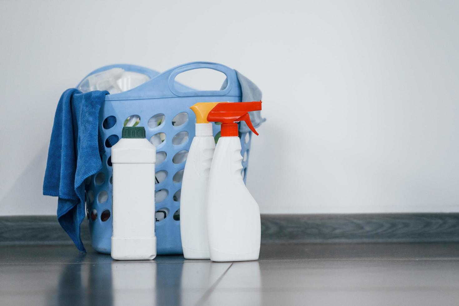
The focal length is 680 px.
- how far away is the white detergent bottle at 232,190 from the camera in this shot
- Roughly 1.181 m from the viewpoint.
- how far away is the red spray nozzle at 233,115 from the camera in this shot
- Roughly 1.199 m from the viewpoint.
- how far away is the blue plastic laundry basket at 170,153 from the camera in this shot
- Roughly 1.282 m from the viewpoint.
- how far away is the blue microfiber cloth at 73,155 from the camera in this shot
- Roughly 1.303 m from the viewpoint.
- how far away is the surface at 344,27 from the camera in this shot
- Roughly 1.533 m from the viewpoint.
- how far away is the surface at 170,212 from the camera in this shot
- Roughly 1.292 m from the viewpoint.
